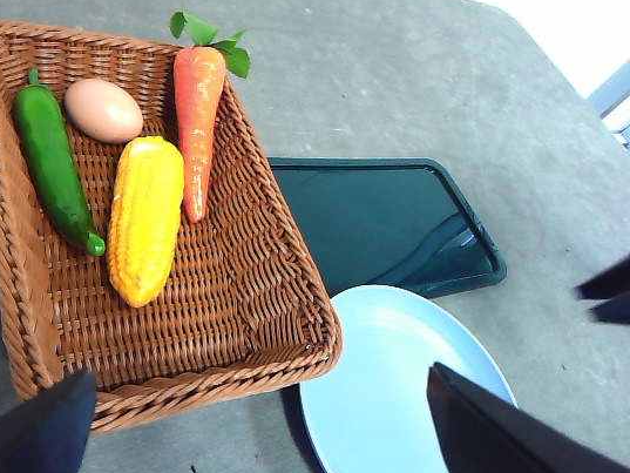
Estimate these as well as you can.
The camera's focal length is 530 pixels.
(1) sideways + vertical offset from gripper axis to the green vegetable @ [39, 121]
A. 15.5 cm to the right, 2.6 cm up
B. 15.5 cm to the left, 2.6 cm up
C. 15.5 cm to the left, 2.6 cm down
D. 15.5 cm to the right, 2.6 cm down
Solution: B
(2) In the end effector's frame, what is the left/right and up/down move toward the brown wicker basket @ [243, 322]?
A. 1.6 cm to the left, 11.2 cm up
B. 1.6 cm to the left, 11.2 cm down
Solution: B
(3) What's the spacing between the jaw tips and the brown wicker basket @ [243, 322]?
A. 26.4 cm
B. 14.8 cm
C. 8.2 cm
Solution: A
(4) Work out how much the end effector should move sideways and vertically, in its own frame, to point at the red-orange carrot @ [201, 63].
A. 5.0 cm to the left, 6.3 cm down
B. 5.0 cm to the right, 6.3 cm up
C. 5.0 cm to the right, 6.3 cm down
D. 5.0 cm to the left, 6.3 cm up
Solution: D
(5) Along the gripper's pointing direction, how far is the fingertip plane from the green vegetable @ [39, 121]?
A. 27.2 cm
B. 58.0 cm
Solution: A
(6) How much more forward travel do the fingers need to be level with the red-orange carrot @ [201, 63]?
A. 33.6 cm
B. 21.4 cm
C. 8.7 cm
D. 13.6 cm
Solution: A
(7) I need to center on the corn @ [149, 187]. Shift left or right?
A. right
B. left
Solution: B
